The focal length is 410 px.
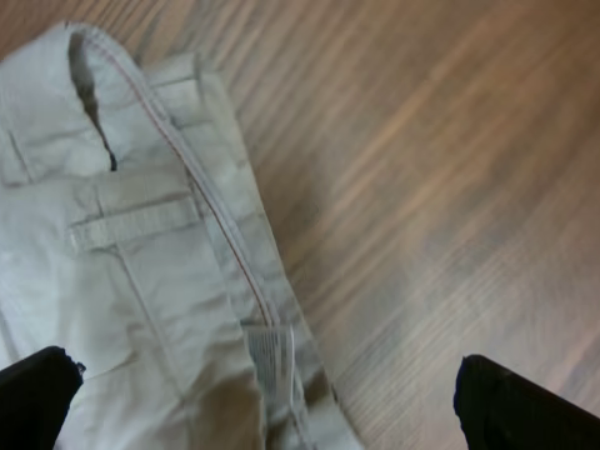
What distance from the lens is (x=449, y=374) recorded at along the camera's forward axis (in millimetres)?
233

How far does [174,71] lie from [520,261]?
205 millimetres

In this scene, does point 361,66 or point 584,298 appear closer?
point 361,66

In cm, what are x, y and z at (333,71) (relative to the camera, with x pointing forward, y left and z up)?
(20.1, -1.6, 7.5)

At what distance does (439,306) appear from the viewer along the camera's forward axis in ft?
0.742

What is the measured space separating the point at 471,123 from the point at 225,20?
0.133m

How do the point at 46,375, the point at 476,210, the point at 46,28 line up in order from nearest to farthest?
the point at 46,375
the point at 46,28
the point at 476,210

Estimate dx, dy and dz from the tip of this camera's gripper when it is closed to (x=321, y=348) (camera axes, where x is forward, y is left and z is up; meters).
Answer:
(0.128, -0.021, -0.033)

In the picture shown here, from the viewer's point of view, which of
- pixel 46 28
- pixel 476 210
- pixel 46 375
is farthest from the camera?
pixel 476 210

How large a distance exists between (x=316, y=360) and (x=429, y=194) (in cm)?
10.7

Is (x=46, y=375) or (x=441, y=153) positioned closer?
(x=46, y=375)

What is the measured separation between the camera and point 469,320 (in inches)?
9.03

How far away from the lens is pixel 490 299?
0.750 ft

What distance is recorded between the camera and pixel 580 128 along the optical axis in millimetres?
220

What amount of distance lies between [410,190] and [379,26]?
0.082 m

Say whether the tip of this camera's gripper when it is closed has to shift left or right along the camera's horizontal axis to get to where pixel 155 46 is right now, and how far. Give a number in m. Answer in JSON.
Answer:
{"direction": "left", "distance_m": 0.060}

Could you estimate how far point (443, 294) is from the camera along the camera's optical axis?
22.5 cm

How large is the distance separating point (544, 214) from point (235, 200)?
16.3 cm

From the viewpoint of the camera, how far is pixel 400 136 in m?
0.210

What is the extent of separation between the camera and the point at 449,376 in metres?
0.233

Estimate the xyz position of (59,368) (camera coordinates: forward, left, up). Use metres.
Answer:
(0.086, 0.054, -0.032)

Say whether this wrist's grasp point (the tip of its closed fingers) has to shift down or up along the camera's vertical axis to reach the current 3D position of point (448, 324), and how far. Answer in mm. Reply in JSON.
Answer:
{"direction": "down", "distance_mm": 20}

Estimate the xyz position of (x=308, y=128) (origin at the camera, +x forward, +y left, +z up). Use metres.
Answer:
(0.204, -0.004, 0.048)

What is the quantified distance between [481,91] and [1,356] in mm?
263

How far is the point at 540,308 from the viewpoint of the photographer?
0.762 feet

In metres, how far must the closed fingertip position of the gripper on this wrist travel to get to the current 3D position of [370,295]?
0.135

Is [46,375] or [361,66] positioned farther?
[361,66]
